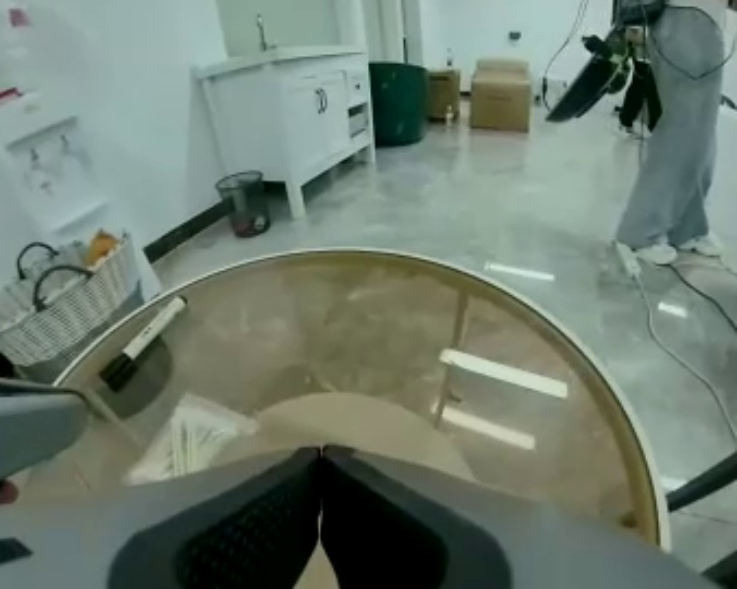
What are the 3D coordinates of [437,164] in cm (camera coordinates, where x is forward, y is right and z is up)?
(215.8, 48.0, 87.8)

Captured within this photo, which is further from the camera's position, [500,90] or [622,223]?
[500,90]

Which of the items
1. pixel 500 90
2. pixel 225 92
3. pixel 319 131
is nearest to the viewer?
pixel 225 92

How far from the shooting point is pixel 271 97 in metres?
1.258

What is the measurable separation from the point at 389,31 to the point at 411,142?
175.4 centimetres

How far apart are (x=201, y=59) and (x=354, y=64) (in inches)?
34.70

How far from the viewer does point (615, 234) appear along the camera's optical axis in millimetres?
1311

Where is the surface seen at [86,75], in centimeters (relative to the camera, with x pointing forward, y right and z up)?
(84.6, -106.2, 85.5)

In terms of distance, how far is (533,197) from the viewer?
1.685m

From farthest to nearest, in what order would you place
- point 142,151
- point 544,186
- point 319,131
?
point 544,186 > point 319,131 > point 142,151

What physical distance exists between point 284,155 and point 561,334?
141.8 cm

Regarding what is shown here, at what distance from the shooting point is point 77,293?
552 millimetres

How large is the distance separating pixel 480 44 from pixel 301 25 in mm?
3757

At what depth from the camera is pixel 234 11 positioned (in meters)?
1.465

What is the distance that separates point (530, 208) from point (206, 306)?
5.308 feet

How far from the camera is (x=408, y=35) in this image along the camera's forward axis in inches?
142.09

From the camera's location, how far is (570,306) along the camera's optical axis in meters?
1.008

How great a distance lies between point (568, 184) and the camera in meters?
1.822

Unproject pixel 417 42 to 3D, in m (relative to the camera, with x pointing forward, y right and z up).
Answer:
(3.636, 0.712, 3.221)

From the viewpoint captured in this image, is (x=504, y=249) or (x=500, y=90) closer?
(x=504, y=249)

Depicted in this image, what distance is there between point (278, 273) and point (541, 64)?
19.144ft

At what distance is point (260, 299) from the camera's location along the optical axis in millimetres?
459

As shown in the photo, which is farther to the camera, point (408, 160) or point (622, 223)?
point (408, 160)
